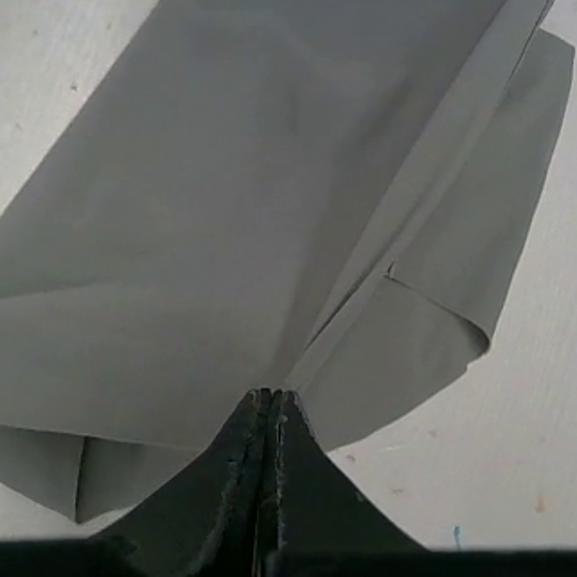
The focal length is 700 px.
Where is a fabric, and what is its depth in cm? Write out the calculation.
Location: (288, 198)
Endpoints: (117, 61), (462, 369)
Span in pixels = √((462 - 117)² + (369 - 61)²) = 462 px
Actual span ≈ 15.9 cm
Distance = focal length × actual span / span in pixels = 700 × 15.9 / 462 = 24.1 cm
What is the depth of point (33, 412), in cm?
21.4
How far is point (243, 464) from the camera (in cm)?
10.1
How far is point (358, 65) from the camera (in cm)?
24.7
